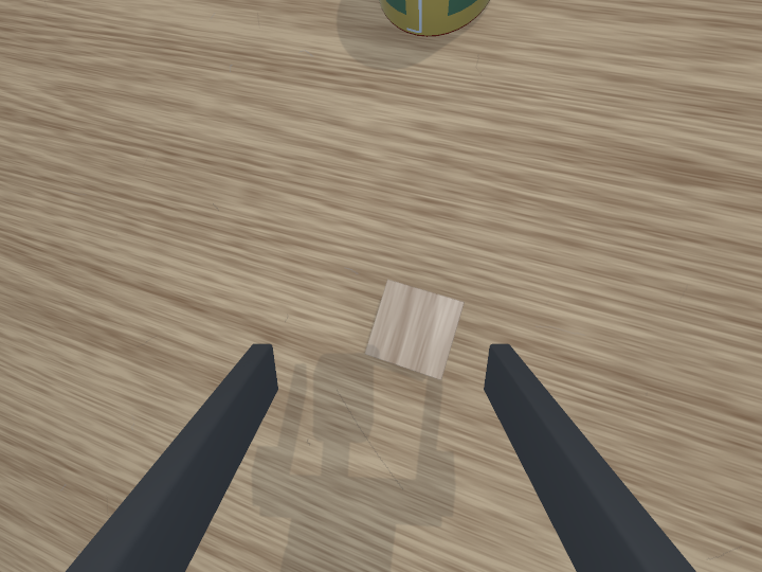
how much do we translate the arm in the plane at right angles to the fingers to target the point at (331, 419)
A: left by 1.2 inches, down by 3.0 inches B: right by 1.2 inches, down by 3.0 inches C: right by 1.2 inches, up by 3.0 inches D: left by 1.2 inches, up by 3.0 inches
A
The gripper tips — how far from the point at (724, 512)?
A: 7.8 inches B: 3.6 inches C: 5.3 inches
A
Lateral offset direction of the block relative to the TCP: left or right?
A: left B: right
B
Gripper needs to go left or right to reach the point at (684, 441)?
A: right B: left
A
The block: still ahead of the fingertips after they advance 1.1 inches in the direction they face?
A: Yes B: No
A
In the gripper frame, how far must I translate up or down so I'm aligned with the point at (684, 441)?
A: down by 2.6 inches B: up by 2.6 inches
A
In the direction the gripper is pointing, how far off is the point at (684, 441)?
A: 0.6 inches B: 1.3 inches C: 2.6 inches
B
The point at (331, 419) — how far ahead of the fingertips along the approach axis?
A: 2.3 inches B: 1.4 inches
A
